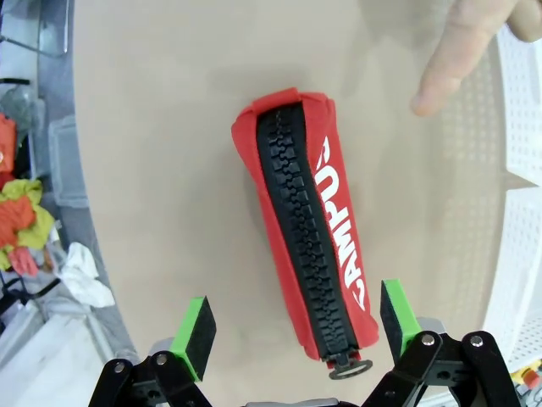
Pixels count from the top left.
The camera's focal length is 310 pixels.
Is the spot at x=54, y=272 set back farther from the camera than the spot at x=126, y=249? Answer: Yes.
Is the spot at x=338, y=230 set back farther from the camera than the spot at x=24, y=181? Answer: No.
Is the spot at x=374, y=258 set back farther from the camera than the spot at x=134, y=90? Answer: Yes.
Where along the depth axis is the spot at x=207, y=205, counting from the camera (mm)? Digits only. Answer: 271
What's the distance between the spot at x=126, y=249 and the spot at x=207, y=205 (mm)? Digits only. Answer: 99
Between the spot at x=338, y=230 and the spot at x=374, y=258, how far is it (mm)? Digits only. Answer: 72
